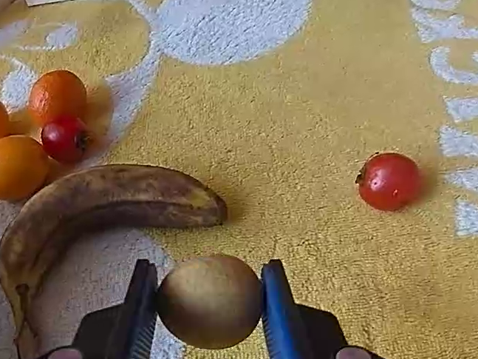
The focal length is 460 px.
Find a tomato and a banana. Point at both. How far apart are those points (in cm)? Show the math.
Tomato: pixel (388, 181), depth ≈ 19.1 cm
Banana: pixel (113, 195), depth ≈ 21.4 cm
Offset in the image plane ≈ 12.5 cm
Depth offset = 21.4 - 19.1 = 2.3 cm
Total distance = √(offset in the image plane² + depth offset²) = √(12.5² + 2.3²) = 12.7 cm
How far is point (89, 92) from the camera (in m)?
0.315
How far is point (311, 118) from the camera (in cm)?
25.4
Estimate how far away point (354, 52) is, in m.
0.287
